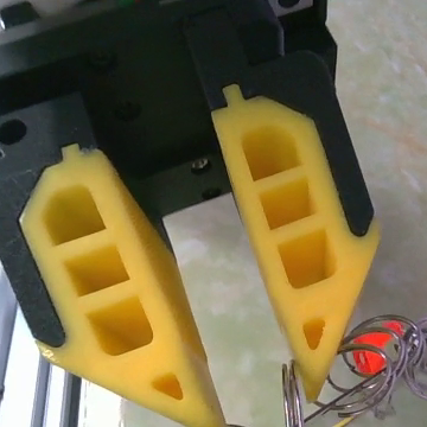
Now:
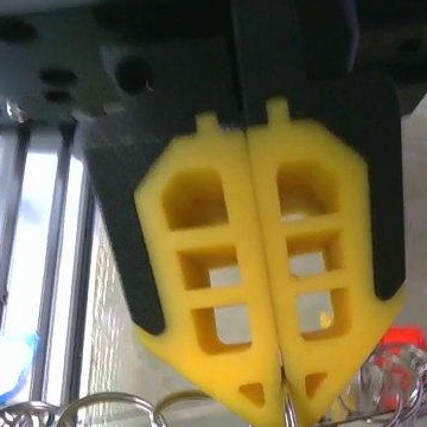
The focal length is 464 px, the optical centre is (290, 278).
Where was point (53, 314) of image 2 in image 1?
[48, 403]
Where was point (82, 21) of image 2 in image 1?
moved
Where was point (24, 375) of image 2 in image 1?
out of view
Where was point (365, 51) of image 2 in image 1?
moved
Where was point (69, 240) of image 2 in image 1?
hidden
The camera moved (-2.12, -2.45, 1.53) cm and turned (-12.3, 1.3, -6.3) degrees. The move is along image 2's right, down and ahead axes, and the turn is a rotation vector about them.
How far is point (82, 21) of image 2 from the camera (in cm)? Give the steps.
In image 1: it moved, so can't triangulate
Depth ≈ 7.3 cm
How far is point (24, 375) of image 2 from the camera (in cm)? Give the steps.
In image 1: out of view, so can't triangulate
Depth ≈ 28.0 cm
